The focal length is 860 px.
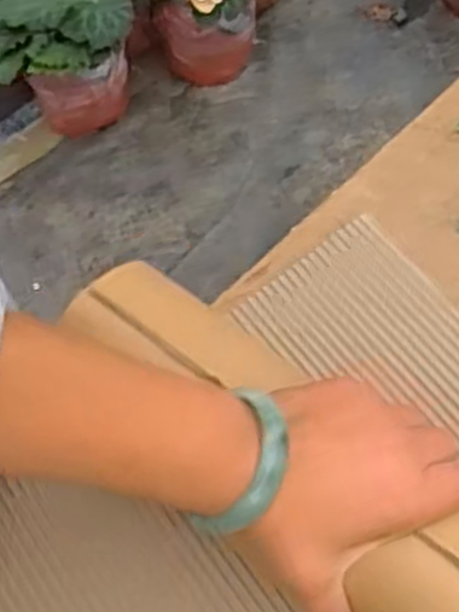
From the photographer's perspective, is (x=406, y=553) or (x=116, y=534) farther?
(x=116, y=534)

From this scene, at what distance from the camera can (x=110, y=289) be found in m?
0.434

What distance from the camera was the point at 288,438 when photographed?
35.4cm

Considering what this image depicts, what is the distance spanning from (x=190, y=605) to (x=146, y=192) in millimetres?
494

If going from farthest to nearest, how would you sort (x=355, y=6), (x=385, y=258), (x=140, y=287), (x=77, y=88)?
(x=355, y=6)
(x=77, y=88)
(x=385, y=258)
(x=140, y=287)

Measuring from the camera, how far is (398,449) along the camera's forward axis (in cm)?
36.3

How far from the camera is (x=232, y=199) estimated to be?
84.6 cm

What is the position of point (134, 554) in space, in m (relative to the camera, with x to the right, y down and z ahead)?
(-0.050, 0.133, 0.475)

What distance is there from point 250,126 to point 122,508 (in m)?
0.524

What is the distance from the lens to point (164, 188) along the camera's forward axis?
873 millimetres

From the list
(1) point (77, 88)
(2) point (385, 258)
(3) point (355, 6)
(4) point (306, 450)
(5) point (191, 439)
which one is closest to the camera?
(5) point (191, 439)

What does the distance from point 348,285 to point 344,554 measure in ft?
0.678

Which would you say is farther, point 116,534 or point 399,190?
point 399,190

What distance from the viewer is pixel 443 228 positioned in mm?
550

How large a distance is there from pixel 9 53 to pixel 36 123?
16.1cm

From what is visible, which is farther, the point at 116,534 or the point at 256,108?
the point at 256,108

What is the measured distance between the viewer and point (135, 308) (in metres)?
0.430

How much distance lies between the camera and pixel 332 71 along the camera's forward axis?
0.914 m

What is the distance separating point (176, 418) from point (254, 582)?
7.23 inches

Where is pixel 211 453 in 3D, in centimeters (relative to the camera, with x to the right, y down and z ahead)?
(-0.6, 5.4, 32.5)

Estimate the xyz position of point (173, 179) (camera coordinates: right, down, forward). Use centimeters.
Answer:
(-5.6, -13.1, 88.2)

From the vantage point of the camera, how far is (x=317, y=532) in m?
0.353

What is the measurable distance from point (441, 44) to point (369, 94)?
107 millimetres
